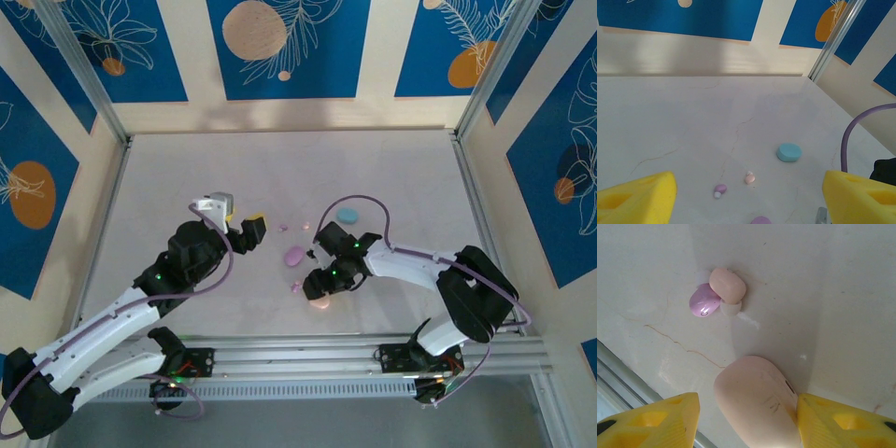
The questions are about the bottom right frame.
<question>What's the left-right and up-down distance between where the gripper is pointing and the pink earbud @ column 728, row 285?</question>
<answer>Shift it 11 millimetres left and 52 millimetres up.</answer>
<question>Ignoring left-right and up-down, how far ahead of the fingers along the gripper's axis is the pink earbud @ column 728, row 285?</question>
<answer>Estimated 29 millimetres.</answer>
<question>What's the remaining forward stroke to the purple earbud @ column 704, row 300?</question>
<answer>I'd say 34 millimetres.</answer>
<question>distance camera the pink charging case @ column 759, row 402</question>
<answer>91 millimetres.</answer>
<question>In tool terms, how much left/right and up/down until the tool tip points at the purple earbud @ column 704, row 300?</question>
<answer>25 millimetres left and 43 millimetres up, roughly.</answer>
